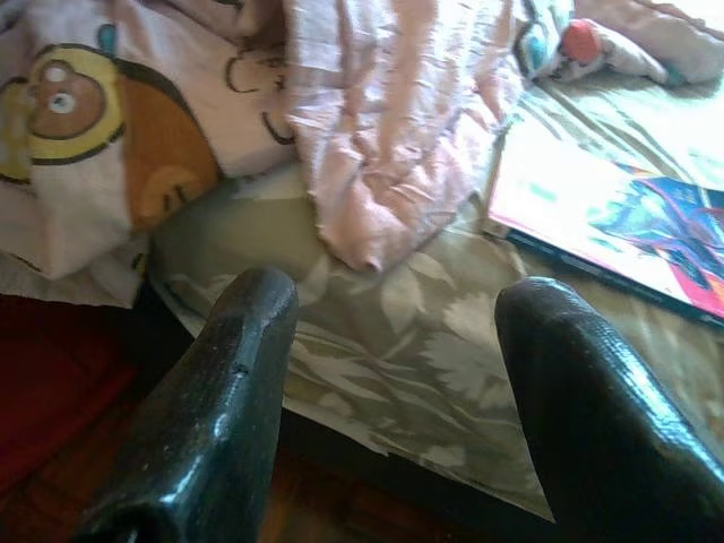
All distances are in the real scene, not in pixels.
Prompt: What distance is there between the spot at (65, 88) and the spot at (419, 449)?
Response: ~411 mm.

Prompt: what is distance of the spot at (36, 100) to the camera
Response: ~281 mm.

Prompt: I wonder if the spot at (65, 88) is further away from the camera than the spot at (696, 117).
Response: Nope.

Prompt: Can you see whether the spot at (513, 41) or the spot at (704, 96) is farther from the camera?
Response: The spot at (704, 96).

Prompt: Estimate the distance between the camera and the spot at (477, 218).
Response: ~354 mm.

